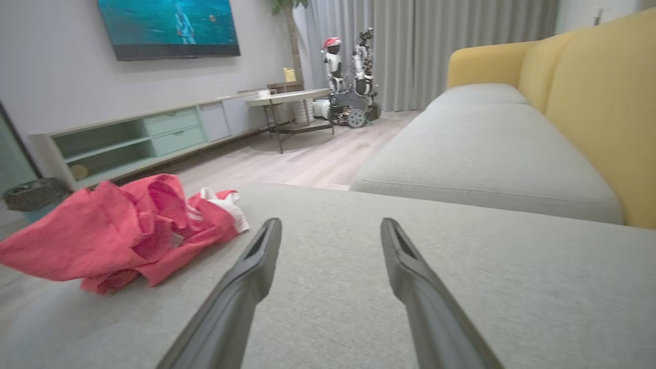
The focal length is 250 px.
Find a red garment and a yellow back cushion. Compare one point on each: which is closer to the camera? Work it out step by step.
Red garment: at (121, 233), depth: about 29.6 cm
Yellow back cushion: at (602, 96), depth: about 63.0 cm
Compare the depths: 29.6 < 63.0
Closer: red garment
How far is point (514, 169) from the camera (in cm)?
54.2
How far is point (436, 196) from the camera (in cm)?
56.3
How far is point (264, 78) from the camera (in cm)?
310.2
